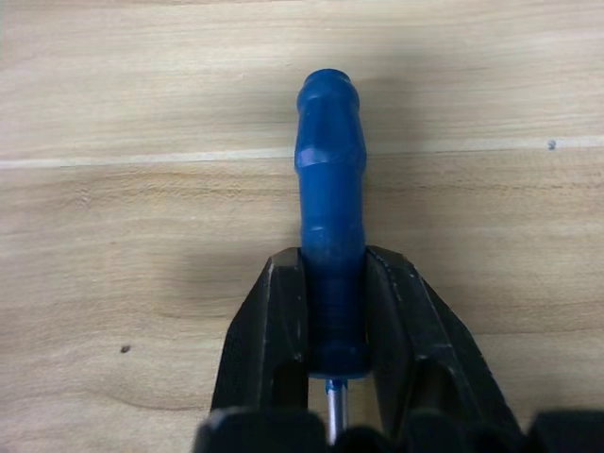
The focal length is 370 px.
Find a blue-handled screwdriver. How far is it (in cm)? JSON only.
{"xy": [330, 236], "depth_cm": 9.1}
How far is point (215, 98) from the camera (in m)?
0.134
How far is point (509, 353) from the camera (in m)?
0.099
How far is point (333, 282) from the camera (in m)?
0.089
